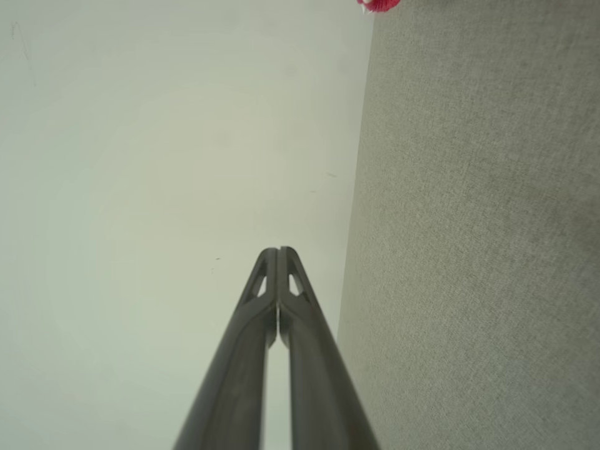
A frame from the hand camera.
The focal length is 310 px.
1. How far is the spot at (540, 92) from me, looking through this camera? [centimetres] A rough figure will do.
15 centimetres
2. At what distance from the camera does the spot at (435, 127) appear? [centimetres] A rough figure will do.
24 centimetres
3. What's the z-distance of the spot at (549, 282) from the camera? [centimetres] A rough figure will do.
14 centimetres
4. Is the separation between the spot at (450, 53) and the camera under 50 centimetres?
Yep
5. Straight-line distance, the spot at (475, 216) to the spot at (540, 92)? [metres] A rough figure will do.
0.07 metres
